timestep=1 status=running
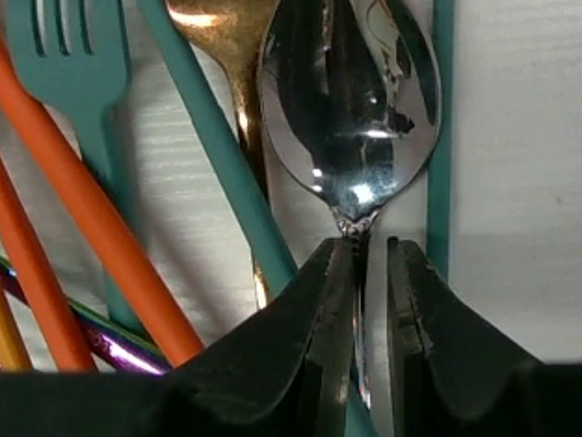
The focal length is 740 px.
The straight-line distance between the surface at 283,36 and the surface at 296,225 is 4 cm.
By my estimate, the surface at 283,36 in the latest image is 13 cm from the camera.
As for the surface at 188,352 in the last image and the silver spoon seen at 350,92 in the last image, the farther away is the surface at 188,352 in the last image.
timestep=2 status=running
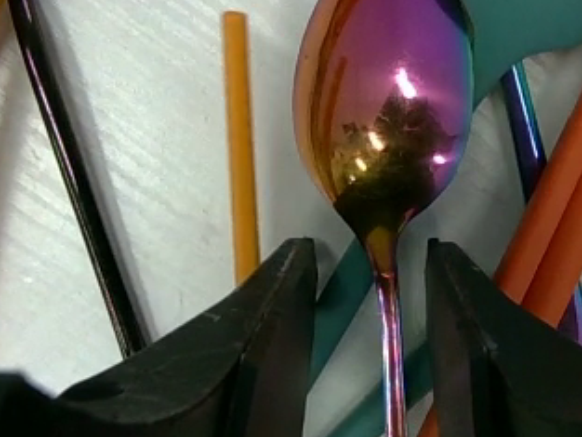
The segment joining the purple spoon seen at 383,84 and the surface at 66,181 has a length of 7 cm.
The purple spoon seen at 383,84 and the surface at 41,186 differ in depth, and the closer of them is the purple spoon seen at 383,84.
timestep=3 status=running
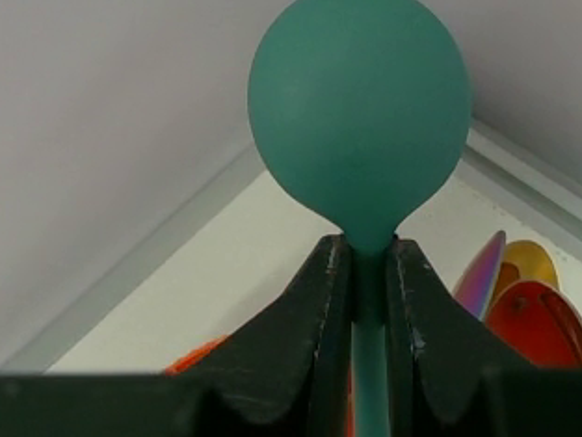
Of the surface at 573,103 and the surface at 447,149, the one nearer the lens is the surface at 447,149.
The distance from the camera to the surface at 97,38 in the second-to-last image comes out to 14 cm.
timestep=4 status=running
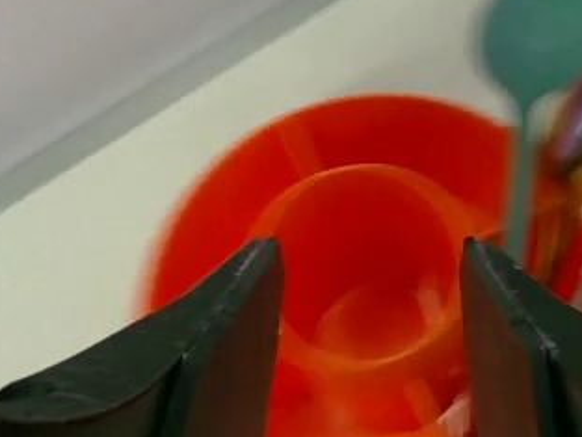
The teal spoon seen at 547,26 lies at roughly 21 cm from the camera.
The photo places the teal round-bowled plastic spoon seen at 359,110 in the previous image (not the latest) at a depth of 13 cm.
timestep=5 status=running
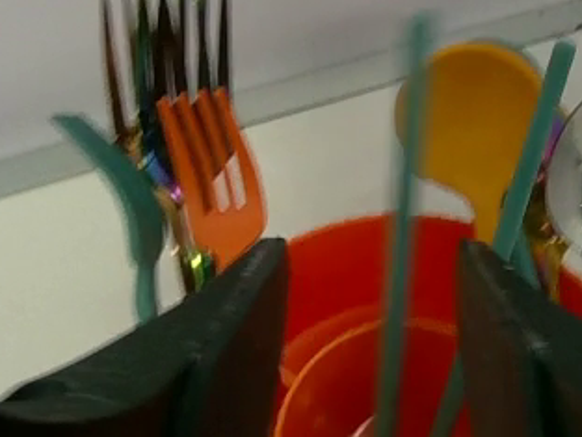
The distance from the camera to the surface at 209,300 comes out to 11 cm.
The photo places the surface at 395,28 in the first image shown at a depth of 12 cm.
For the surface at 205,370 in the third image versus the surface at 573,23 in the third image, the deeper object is the surface at 573,23 in the third image.
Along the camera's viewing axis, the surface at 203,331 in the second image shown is 10 cm out.
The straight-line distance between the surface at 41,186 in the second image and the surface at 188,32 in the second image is 4 cm.
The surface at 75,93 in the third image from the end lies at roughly 35 cm from the camera.
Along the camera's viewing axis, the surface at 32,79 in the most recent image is 35 cm out.
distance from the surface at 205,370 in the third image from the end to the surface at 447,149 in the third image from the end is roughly 7 cm
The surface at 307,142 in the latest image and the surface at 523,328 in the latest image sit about 27 cm from each other.
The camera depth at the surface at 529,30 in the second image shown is 13 cm.
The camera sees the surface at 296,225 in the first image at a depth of 16 cm.
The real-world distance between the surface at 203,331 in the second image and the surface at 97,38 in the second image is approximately 7 cm.
